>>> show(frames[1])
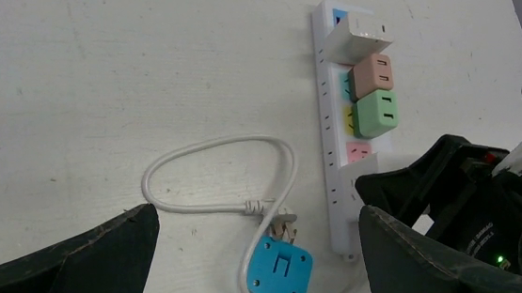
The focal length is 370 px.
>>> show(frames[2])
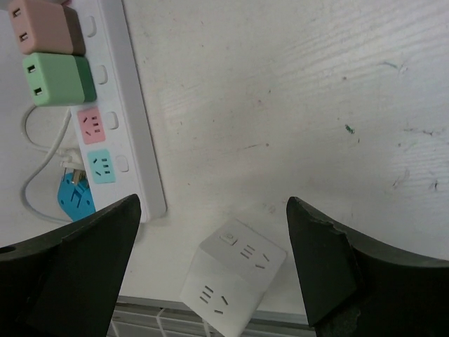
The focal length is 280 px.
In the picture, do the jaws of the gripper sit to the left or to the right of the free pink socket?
Right
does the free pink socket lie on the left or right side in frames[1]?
Right
